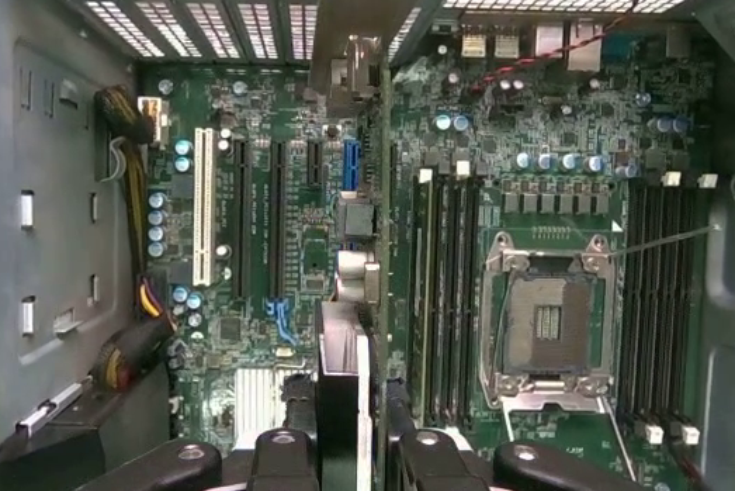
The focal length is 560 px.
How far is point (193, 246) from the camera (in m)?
0.310
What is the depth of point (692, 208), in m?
0.308
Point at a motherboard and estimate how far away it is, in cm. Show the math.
Position in the image: (530, 192)
Edge pixels: (149, 263), (701, 268)
Span in pixels = √((701 - 149)² + (268 - 263)²) = 552 px
Actual span ≈ 31.6 cm
Distance = focal length · actual span / span in pixels = 560 · 31.6 / 552 = 32.1 cm
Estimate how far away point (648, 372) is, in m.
0.316
